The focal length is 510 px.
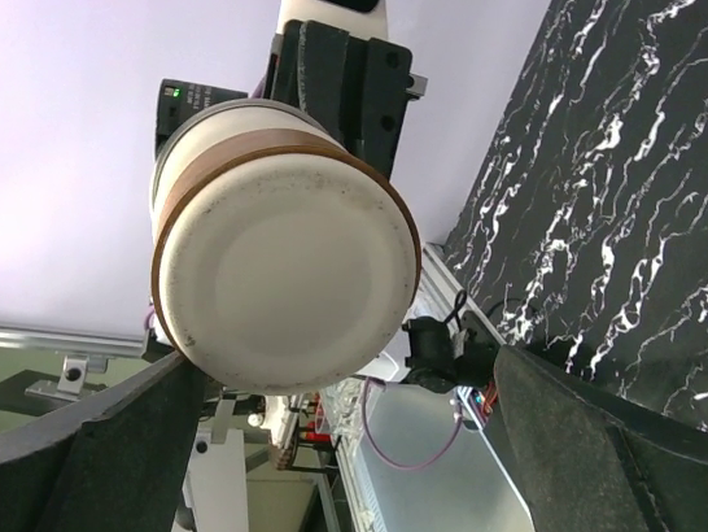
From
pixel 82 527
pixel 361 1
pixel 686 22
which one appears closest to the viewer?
pixel 82 527

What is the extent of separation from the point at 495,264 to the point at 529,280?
85 millimetres

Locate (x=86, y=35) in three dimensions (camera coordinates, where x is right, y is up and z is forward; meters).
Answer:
(-0.354, 0.304, 0.677)

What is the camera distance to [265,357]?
0.426 feet

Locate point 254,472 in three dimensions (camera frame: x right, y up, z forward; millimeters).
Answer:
(-629, -1312, 3168)

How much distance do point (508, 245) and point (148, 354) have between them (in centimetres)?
49.5

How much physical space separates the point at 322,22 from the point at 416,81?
52 mm

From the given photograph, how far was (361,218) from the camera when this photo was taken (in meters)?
0.121

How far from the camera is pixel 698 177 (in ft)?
1.553

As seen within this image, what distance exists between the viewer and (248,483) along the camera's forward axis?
3.199m

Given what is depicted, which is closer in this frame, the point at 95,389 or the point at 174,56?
the point at 174,56

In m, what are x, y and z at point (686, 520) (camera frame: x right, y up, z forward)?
(0.042, -0.032, 0.062)

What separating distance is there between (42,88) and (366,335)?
752 millimetres

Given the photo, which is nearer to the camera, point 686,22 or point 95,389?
point 686,22

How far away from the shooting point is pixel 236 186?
11.0 centimetres

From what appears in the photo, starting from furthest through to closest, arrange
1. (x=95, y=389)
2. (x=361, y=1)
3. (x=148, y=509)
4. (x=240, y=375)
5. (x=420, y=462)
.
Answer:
1. (x=95, y=389)
2. (x=420, y=462)
3. (x=361, y=1)
4. (x=240, y=375)
5. (x=148, y=509)

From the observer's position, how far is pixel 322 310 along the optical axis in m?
0.129

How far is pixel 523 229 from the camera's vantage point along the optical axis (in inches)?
27.58

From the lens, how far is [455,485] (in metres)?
0.741

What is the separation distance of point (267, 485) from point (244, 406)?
1.935 metres

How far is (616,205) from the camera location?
557 millimetres

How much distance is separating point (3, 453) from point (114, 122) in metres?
0.766
